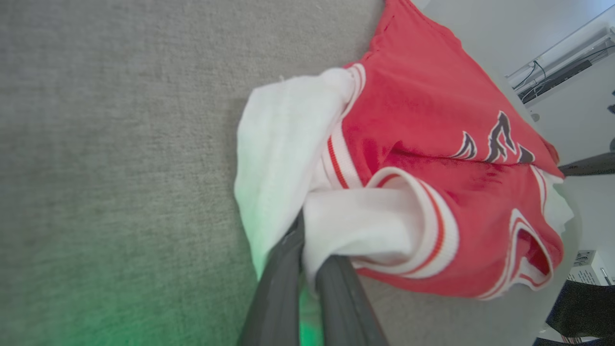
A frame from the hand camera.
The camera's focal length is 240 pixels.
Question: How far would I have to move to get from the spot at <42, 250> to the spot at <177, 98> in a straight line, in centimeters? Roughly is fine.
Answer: 7 centimeters

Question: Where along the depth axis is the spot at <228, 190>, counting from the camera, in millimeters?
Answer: 96 millimeters

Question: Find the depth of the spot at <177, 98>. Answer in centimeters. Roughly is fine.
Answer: 10 centimeters

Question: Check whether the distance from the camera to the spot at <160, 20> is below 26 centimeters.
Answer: yes

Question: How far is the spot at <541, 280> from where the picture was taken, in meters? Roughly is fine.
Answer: 0.19 meters

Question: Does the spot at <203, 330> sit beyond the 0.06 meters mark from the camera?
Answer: yes

